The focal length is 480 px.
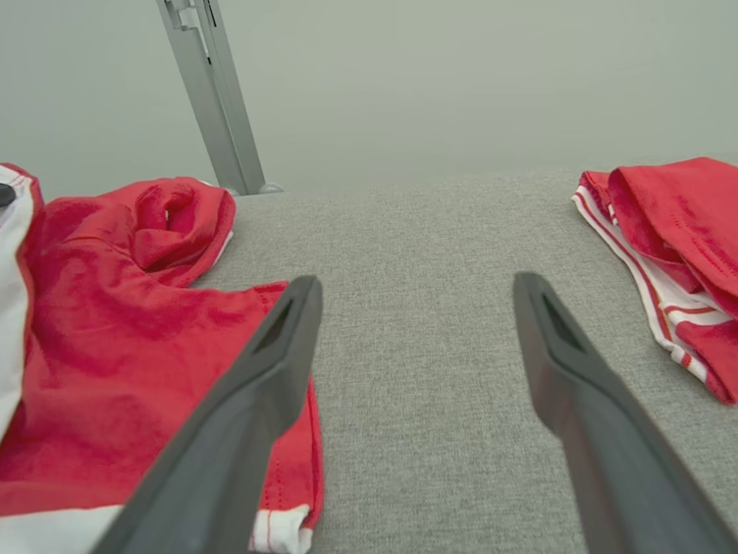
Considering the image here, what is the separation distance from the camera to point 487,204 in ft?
1.180

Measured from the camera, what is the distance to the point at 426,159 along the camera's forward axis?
71.3cm

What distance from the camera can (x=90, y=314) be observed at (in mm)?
256

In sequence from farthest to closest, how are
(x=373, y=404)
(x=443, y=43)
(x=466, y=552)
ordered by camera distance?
1. (x=443, y=43)
2. (x=373, y=404)
3. (x=466, y=552)

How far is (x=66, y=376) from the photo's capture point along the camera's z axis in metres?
0.236

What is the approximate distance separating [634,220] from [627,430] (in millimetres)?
247

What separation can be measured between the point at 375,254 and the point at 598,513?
25.5cm

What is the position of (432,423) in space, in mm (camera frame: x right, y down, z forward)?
(27, 63, 211)

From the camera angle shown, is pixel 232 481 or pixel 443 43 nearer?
pixel 232 481

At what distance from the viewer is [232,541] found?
0.221 feet

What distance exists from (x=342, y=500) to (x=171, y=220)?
22.0 centimetres

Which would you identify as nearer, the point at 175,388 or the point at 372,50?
the point at 175,388

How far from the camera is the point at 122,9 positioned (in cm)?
61.9

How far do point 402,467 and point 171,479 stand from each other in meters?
0.147

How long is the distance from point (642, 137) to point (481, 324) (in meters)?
0.588

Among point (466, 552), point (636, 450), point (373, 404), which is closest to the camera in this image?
point (636, 450)

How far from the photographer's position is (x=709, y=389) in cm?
20.4

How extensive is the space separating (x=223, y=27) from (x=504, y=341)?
0.583 meters

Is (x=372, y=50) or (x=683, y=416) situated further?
(x=372, y=50)

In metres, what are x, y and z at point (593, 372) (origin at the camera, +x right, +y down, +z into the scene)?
(0.037, 0.016, 0.079)

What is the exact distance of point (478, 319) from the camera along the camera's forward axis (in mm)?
255

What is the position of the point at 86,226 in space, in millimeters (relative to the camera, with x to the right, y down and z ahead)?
(-156, -28, 276)

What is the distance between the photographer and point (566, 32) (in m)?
0.599
